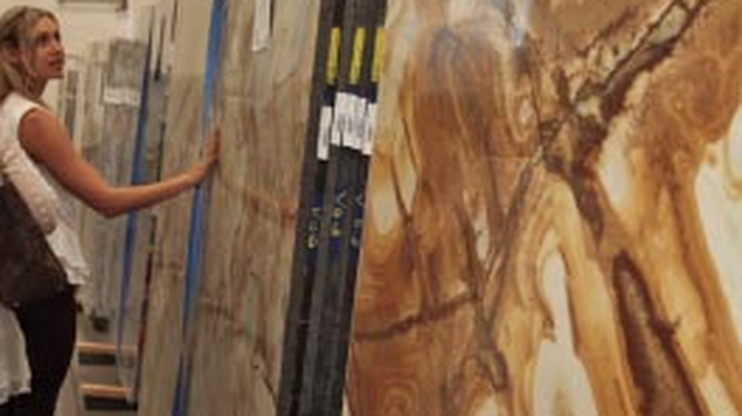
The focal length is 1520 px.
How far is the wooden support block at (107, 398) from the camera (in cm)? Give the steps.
Edges: (81, 396), (130, 396)
Physical span ≈ 22.9 cm
Span in the image = 130 − 81 = 49 px
Distance from the camera = focal length × physical span / span in the image = 1520 × 22.9 / 49 = 710.4 cm
